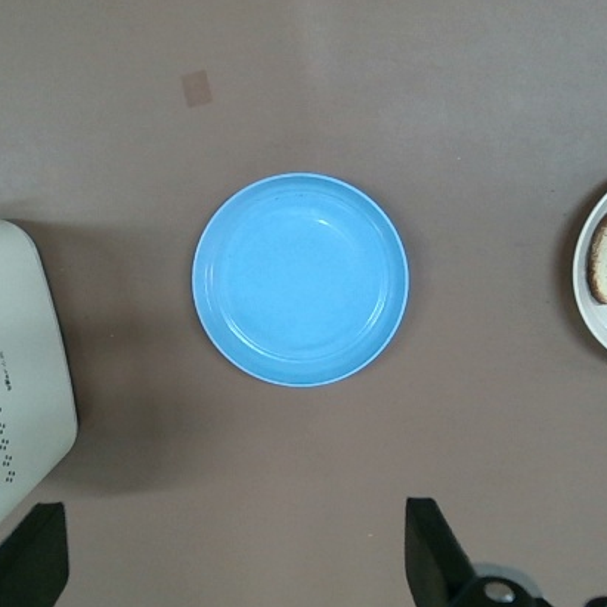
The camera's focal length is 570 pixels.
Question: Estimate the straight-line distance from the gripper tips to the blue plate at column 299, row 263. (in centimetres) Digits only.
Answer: 38.8

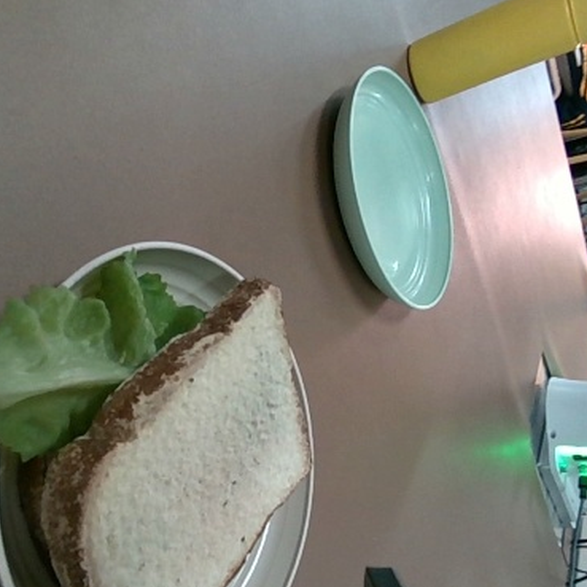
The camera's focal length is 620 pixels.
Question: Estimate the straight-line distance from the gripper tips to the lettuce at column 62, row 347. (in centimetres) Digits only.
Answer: 9.4

